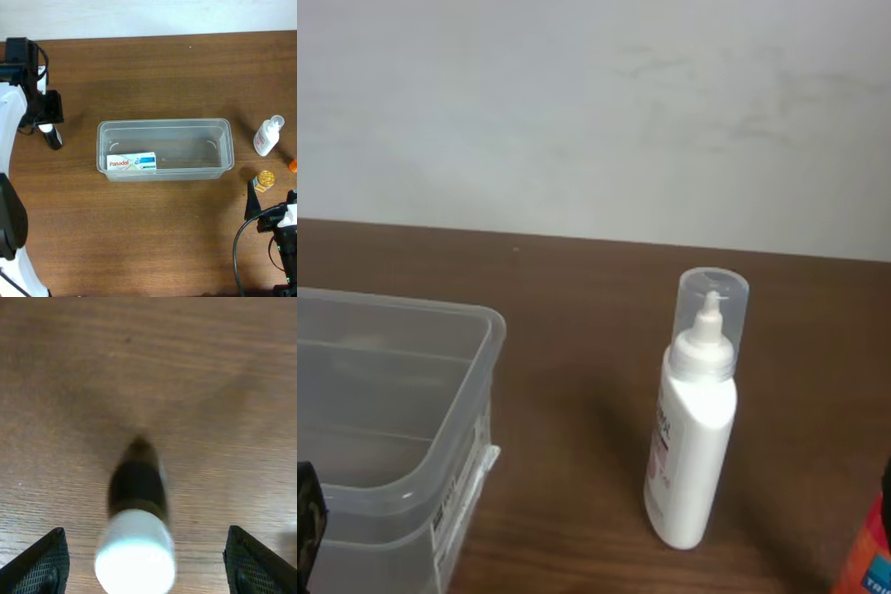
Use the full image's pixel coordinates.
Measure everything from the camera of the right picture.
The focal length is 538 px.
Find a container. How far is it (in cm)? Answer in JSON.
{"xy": [448, 357], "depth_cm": 29.9}
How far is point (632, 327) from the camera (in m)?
0.47
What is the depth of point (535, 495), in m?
0.30
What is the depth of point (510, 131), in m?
0.58
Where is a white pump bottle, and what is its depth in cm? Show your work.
Location: (693, 420)
Edge pixels: (657, 402), (734, 413)
Apparent size = √((734 - 657)² + (413 - 402)²) = 78 px
Real size ≈ 3.5 cm
Depth = focal length · real size / apparent size = 538 · 3.5 / 78 = 24.1 cm
